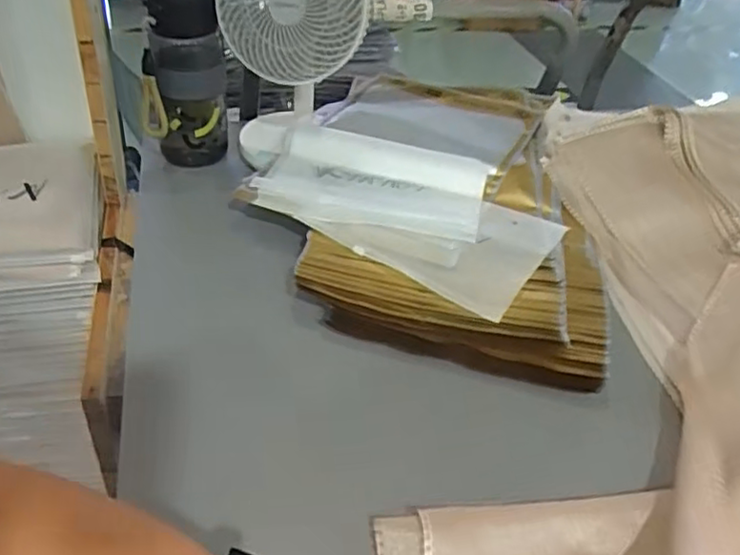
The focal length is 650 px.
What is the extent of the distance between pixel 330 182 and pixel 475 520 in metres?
0.385

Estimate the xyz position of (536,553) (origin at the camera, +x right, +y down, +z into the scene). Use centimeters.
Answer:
(11.0, 18.3, 44.6)

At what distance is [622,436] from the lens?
0.549 meters

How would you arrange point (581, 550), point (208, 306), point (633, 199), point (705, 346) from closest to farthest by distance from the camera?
point (581, 550) < point (705, 346) < point (208, 306) < point (633, 199)

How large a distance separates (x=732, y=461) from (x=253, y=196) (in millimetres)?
477

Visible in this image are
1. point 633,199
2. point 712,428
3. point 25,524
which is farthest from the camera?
point 633,199

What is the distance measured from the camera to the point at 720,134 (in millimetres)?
829

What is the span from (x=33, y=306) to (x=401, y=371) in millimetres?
354

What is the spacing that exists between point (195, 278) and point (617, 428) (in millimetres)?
432

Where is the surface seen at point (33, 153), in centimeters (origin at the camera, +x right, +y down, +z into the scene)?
(-34.1, -12.6, 64.4)

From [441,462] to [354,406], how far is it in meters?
0.092

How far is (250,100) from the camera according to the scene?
1115 millimetres

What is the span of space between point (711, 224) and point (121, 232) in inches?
25.00

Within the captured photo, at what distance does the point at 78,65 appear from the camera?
23.48 inches

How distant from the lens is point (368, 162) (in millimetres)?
740

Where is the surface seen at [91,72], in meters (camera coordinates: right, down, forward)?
(-0.263, -0.193, 0.598)

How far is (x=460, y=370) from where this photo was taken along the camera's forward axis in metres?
0.574

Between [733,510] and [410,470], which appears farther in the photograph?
[410,470]

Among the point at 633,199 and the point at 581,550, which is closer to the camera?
the point at 581,550

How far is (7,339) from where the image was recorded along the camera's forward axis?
62.9cm

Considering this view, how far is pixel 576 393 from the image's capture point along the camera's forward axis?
1.844ft

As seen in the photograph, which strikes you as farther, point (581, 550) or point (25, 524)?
point (581, 550)

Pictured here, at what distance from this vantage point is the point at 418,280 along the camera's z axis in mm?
606
